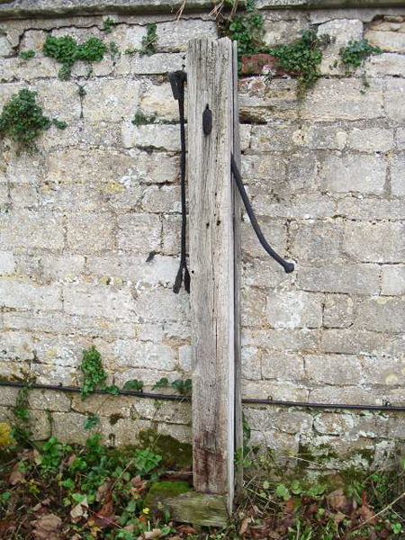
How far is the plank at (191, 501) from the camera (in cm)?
259.9
